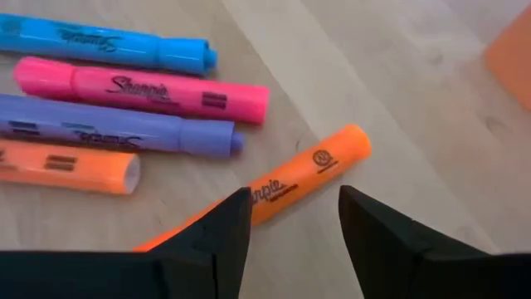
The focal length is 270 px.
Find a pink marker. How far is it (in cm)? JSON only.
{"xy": [149, 87], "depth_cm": 12.6}
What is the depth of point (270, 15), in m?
0.169
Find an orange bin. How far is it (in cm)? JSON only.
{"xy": [510, 50], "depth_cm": 15.8}
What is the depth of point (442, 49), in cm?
17.0
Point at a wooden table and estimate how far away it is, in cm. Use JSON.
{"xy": [398, 108], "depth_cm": 15.2}
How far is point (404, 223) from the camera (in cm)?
7.2
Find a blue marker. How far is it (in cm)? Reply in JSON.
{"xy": [109, 46], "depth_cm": 12.9}
